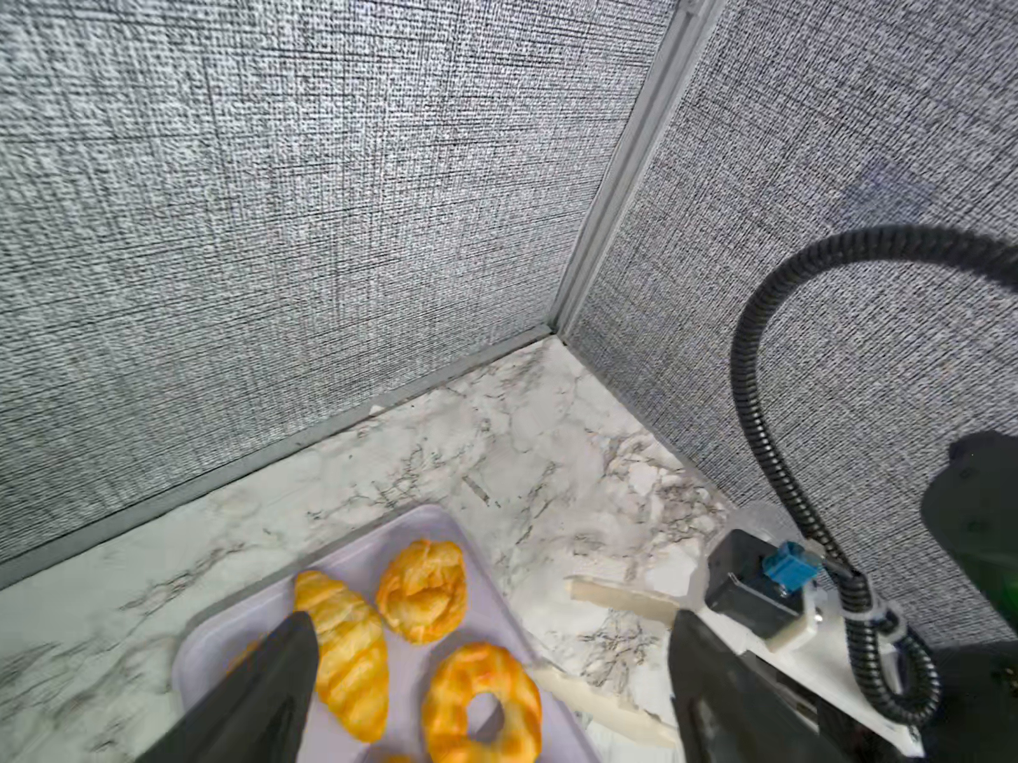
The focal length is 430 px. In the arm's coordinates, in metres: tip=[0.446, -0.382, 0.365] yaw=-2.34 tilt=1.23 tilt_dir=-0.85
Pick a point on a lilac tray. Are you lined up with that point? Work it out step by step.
Lilac tray: at (358, 563)
Spot straight below the gripper: below the picture
Gap right in the picture ≈ -0.047 m
Gap up in the picture ≈ 0.149 m
Picture right, in the arm's axes = (cos(yaw), sin(yaw)) = (cos(-2.34), sin(-2.34)) = (-0.696, -0.718)
Picture up, in the arm's axes = (-sin(yaw), cos(yaw)) = (0.718, -0.696)
Move = gap right · picture right + gap up · picture up = -0.047 · (-0.696, -0.718) + 0.149 · (0.718, -0.696) = (0.140, -0.070) m
Goal = tip + move = (0.446, -0.382) + (0.140, -0.070) = (0.586, -0.452) m
Length of the move = √(0.140² + (-0.070)²) = 0.157 m
Lined up (within 0.02 m)? 0.157 ≥ 0.02, so no
